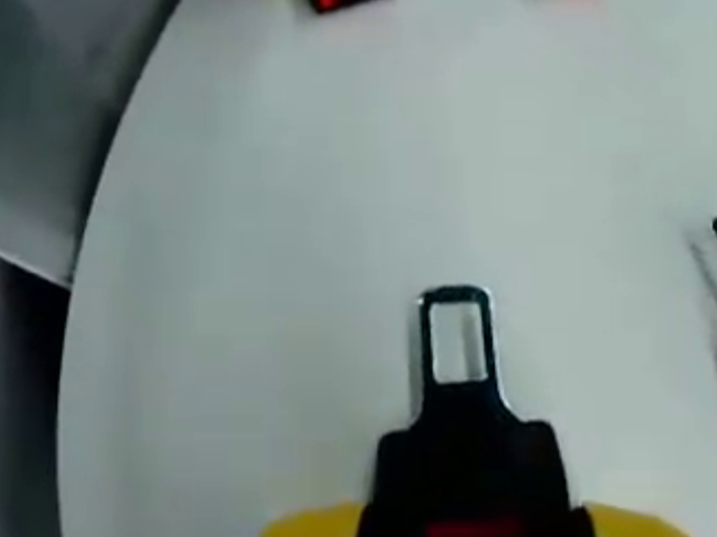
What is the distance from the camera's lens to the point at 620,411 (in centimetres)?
12.2

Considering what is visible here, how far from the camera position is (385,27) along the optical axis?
0.716ft

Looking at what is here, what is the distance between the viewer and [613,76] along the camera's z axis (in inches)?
7.26

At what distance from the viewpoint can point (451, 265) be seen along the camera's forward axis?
153 millimetres

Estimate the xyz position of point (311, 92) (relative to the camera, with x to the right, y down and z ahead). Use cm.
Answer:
(-2.3, -7.9, 20.2)

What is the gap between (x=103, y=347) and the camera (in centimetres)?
16.3

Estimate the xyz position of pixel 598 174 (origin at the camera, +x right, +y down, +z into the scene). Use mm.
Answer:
(90, -38, 161)

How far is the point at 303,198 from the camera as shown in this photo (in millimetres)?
175

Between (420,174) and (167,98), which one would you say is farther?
(167,98)

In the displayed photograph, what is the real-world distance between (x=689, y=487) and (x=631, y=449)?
2.5 centimetres

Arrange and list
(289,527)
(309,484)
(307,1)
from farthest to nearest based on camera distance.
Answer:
(307,1), (309,484), (289,527)

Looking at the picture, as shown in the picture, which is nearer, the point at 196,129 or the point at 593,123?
the point at 593,123

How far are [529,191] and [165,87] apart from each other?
0.193 m

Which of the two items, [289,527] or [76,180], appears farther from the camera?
[76,180]

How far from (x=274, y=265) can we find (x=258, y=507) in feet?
0.265

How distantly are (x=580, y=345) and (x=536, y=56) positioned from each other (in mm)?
140

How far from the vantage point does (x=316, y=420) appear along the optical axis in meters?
0.138

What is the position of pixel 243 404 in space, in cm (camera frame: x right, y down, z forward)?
(-3.8, 4.2, 14.4)

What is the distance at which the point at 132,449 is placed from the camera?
0.470 ft

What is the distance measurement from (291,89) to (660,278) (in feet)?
0.569

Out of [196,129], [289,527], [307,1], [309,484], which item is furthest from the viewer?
[307,1]

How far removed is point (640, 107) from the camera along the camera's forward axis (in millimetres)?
174

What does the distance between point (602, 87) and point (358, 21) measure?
0.127 m
